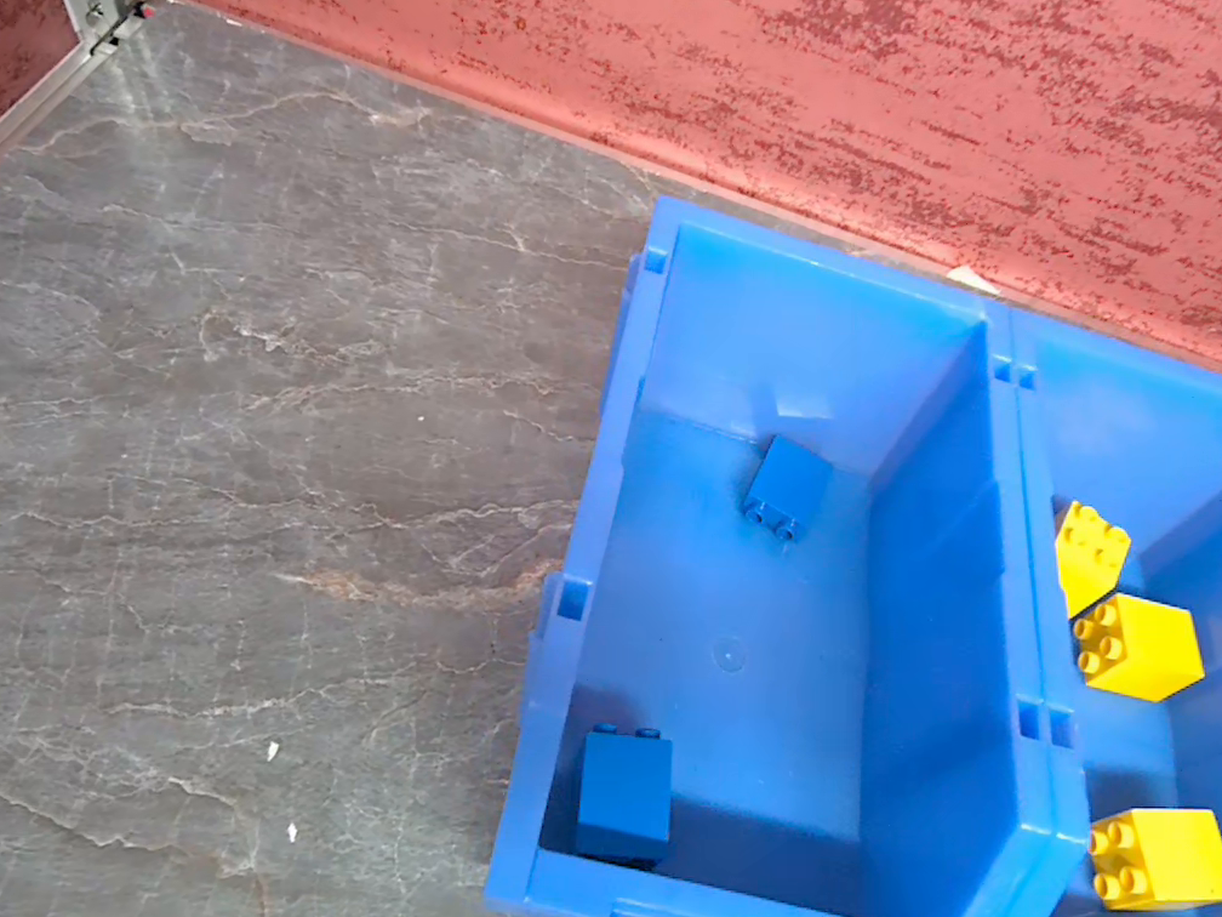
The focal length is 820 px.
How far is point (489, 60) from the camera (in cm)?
51.0
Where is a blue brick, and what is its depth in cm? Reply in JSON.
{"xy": [631, 764], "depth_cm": 29.0}
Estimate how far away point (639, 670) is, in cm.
34.3
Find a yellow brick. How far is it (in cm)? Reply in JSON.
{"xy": [1091, 546], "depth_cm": 38.3}
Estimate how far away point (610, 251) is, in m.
0.464
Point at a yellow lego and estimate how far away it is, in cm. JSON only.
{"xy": [1155, 849], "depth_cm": 32.2}
